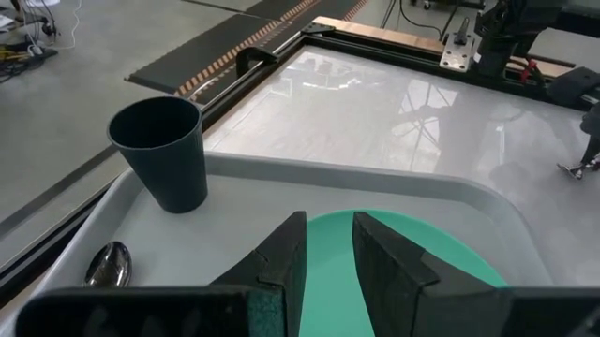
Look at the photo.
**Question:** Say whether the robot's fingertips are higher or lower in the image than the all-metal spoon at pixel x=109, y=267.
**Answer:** higher

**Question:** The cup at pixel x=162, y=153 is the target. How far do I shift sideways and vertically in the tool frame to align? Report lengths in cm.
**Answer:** left: 13.7 cm, then down: 2.3 cm

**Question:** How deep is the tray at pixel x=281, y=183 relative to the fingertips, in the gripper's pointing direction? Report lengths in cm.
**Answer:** 26.4 cm

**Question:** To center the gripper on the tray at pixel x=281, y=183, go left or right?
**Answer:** left

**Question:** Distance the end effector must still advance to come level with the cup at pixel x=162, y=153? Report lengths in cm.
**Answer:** 16.6 cm

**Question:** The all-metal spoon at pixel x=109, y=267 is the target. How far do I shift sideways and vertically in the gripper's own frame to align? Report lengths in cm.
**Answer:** left: 19.8 cm, then down: 13.1 cm

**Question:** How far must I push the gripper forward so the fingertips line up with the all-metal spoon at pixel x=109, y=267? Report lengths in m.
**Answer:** 0.144 m

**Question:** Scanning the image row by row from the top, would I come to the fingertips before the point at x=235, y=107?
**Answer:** no

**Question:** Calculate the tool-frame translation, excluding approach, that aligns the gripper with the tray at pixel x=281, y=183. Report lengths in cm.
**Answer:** left: 3.8 cm, then down: 9.1 cm

